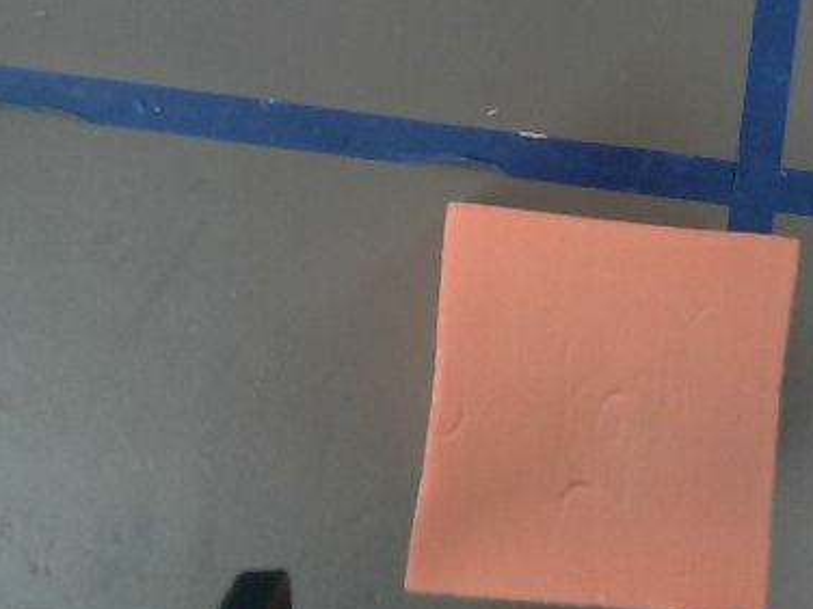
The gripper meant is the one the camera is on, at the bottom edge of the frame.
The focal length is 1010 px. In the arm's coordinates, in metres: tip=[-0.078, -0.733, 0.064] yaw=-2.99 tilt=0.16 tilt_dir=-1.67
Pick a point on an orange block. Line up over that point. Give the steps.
Orange block: pixel (604, 409)
Spot straight below the gripper: (591, 590)
Gap right in the image ≈ 0.002 m
Gap up in the image ≈ 0.029 m
Image right, in the arm's axes = (cos(yaw), sin(yaw)) = (cos(-2.99), sin(-2.99)) = (-0.989, -0.151)
Image up, in the arm's axes = (-sin(yaw), cos(yaw)) = (0.151, -0.989)
Move = gap right × image right + gap up × image up = 0.002 × (-0.989, -0.151) + 0.029 × (0.151, -0.989) = (0.002, -0.029) m
Target = tip + move = (-0.078, -0.733) + (0.002, -0.029) = (-0.076, -0.762) m
Distance to move = √(0.002² + (-0.029)²) = 0.029 m
Lined up to begin with (within 0.02 m)? 0.029 ≥ 0.02, so no
